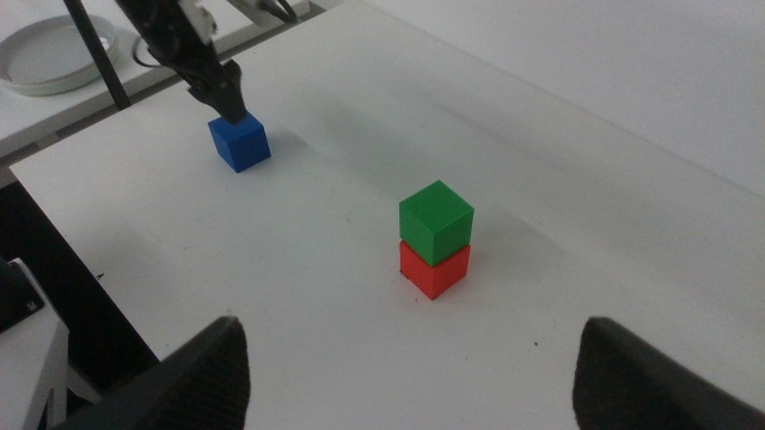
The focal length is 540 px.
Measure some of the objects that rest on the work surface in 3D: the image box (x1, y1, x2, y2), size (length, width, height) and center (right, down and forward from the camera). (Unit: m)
1. red cube: [399, 241, 471, 300], [0.066, 0.034, 0.051], [0.052, 0.059, 0.541] m

